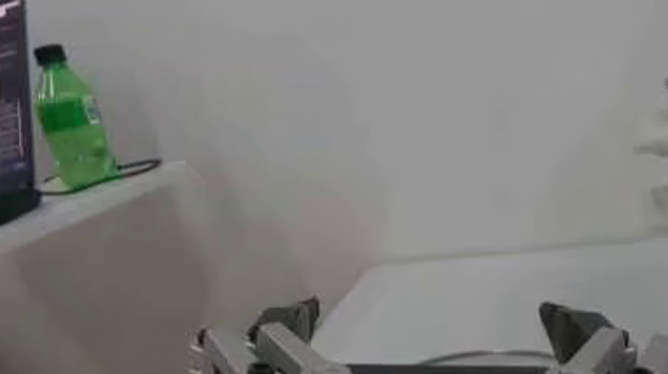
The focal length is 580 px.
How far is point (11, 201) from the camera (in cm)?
56.4
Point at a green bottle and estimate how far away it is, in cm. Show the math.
Position in the image: (74, 117)
Endpoints: (39, 125), (97, 106)
Apparent size = √((97 - 39)² + (125 - 106)²) = 61 px
Real size ≈ 6.7 cm
Depth = focal length · real size / apparent size = 580 · 6.7 / 61 = 63.7 cm
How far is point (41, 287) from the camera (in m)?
1.084
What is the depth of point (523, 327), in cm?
57.6
